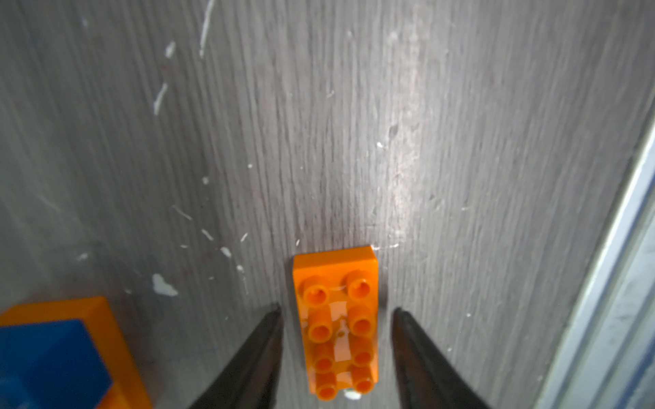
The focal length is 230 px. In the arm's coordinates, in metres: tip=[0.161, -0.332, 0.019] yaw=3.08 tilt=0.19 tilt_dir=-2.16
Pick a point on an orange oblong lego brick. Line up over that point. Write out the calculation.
Orange oblong lego brick: pixel (338, 322)
Where the gripper would land: (333, 326)
Offset right in the image ~ 0.002 m
Offset up in the image ~ 0.006 m
Image right, in the arm's axes = (cos(yaw), sin(yaw)) = (cos(3.08), sin(3.08)) = (-0.998, 0.062)
Image up, in the arm's axes = (-sin(yaw), cos(yaw)) = (-0.062, -0.998)
Move = offset right * image right + offset up * image up = 0.002 * (-0.998, 0.062) + 0.006 * (-0.062, -0.998) = (-0.002, -0.006) m
Target = tip + move = (0.161, -0.332) + (-0.002, -0.006) = (0.159, -0.338) m
Length of the move = sqrt((-0.002)**2 + (-0.006)**2) = 0.006 m
Lined up before the move (within 0.02 m)? 0.006 < 0.02, so yes
